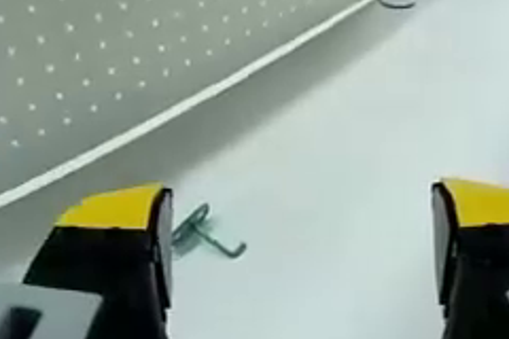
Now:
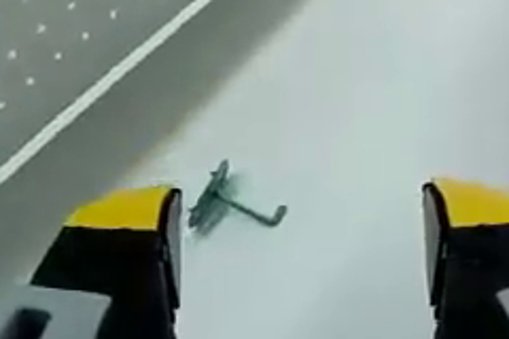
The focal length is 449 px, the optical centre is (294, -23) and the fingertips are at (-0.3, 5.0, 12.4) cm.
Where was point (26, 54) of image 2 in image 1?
[42, 112]
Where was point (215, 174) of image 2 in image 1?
[195, 212]
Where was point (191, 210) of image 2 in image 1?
[169, 236]
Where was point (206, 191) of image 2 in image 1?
[186, 222]
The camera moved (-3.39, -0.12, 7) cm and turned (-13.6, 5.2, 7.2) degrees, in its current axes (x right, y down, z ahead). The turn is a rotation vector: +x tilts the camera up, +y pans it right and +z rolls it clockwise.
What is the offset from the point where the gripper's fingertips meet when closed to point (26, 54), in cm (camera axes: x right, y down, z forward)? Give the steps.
Match in image 1: (42, 112)
Lens distortion: too large to triangulate
Estimated depth ~ 24.4 cm
Right of the camera ~ -16.9 cm
Down from the camera ~ 4.8 cm
Offset = (right, down, depth) - fingertips = (-16.9, 4.8, 24.4) - (-0.3, 5.0, 12.4) = (-16.6, -0.2, 12.0) cm
Between the fingers? no
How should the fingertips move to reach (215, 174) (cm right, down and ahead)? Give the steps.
Match in image 1: (195, 212)
Lens distortion: too large to triangulate
Estimated depth ~ 22.2 cm
Right of the camera ~ -4.2 cm
Down from the camera ~ 10.6 cm
Offset = (right, down, depth) - fingertips = (-4.2, 10.6, 22.2) - (-0.3, 5.0, 12.4) = (-3.9, 5.6, 9.8) cm
Between the fingers? no
